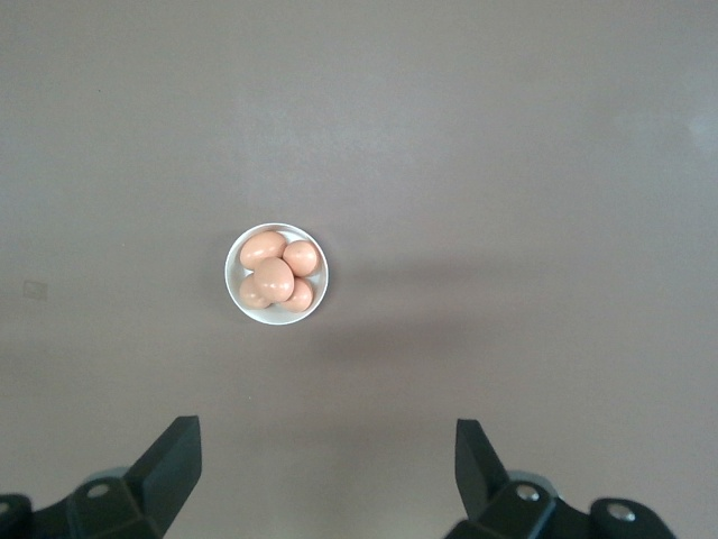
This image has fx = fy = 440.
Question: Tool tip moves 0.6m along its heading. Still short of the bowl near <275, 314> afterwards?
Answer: No

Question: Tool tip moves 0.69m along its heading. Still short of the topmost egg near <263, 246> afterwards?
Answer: No

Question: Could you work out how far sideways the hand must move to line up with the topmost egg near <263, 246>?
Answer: 0.100m left

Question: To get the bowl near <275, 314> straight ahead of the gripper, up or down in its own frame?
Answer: Down

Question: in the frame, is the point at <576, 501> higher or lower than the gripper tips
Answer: Lower

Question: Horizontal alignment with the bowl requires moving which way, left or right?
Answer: Left

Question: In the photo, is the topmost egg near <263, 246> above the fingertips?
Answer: Yes

